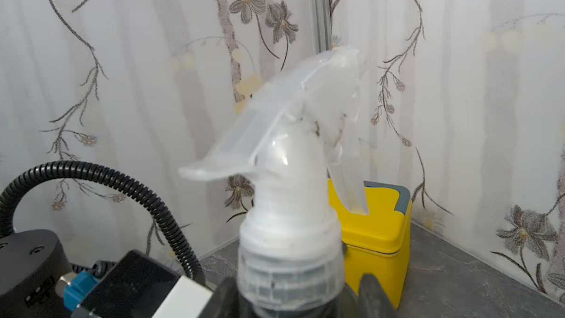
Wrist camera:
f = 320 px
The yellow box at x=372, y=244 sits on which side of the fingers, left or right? Looks like right.
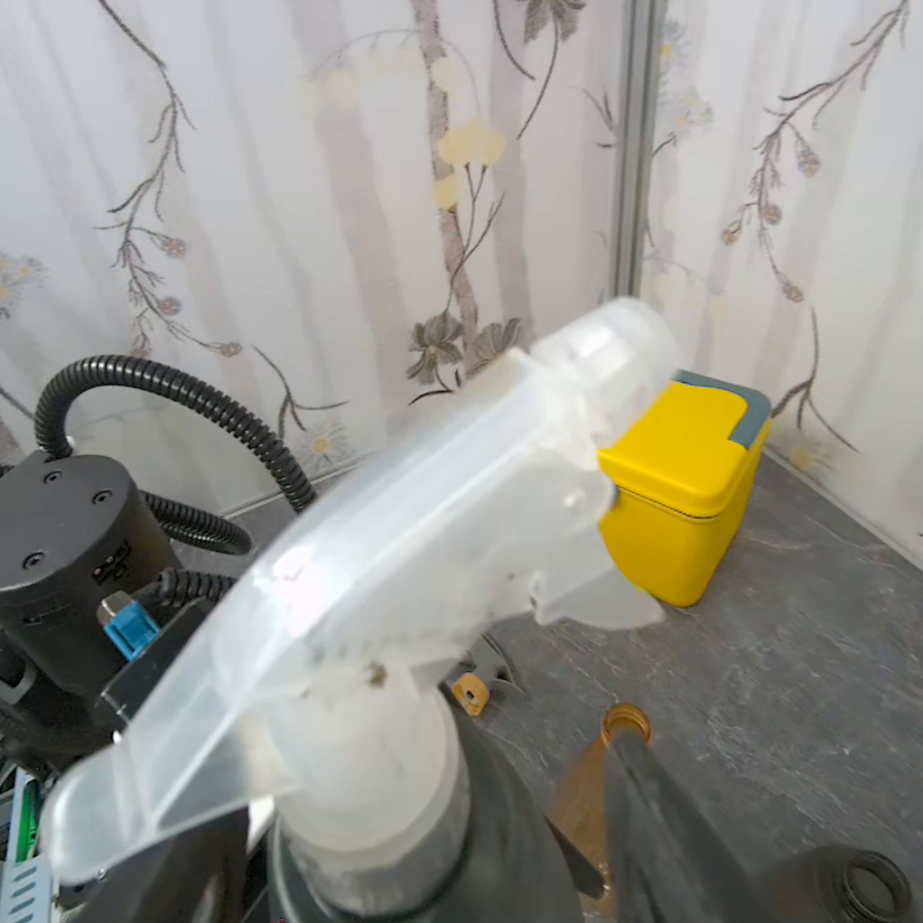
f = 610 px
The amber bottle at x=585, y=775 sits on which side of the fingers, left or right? Looks like right.
